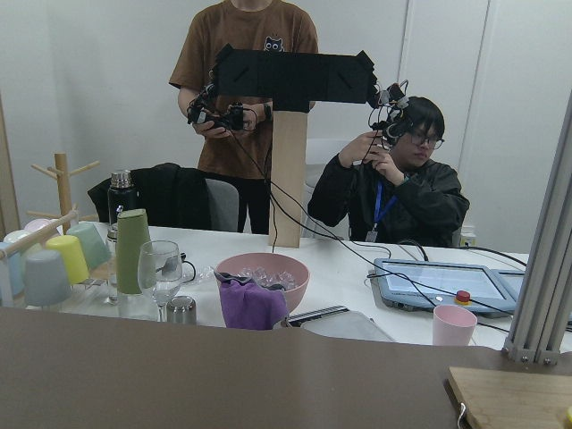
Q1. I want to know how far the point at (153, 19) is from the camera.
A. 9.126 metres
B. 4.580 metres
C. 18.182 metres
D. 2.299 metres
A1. D

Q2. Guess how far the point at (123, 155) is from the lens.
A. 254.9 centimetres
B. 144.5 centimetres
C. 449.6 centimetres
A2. A

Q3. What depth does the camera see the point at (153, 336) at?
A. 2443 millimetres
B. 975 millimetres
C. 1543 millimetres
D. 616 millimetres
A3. D

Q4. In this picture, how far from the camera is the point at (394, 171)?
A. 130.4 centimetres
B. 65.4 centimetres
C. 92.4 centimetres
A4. A

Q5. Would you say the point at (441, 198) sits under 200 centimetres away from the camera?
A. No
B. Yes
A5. B

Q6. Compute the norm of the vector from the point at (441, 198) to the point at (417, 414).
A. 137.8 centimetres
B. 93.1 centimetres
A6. B

